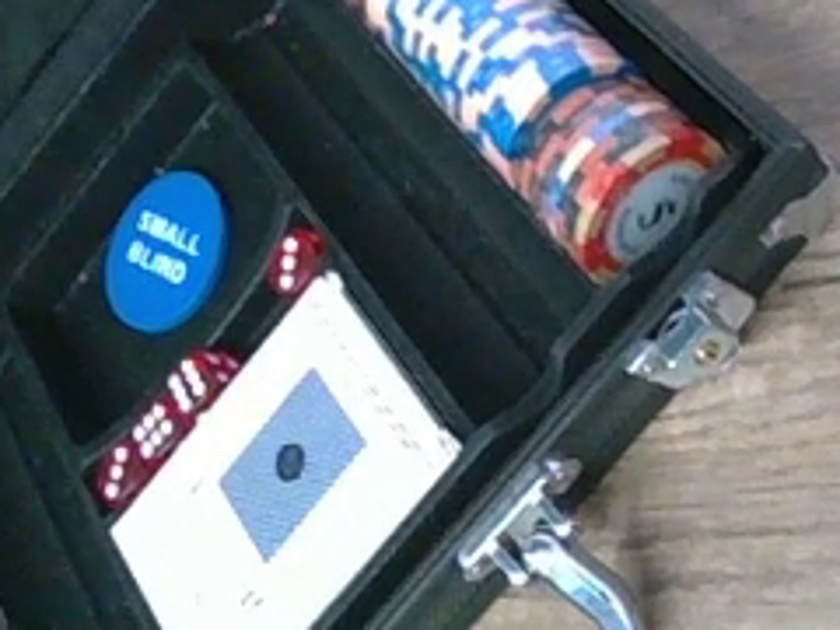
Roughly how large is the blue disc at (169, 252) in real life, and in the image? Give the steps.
True size ≈ 4.9 cm
Edge pixels: (131, 330), (206, 180)
Size in pixels = √((206 − 131)² + (330 − 180)²) = 168 px
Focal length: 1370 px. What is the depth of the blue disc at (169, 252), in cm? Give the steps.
Distance from the camera = focal length × true size / size in pixels = 1370 × 4.9 / 168 = 40.0 cm
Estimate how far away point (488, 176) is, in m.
0.345
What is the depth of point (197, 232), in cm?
39.4
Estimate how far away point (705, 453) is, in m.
0.300
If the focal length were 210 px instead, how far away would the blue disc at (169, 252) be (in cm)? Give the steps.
Distance from the camera = focal length × true size / size in pixels = 210 × 4.9 / 168 = 6.1 cm
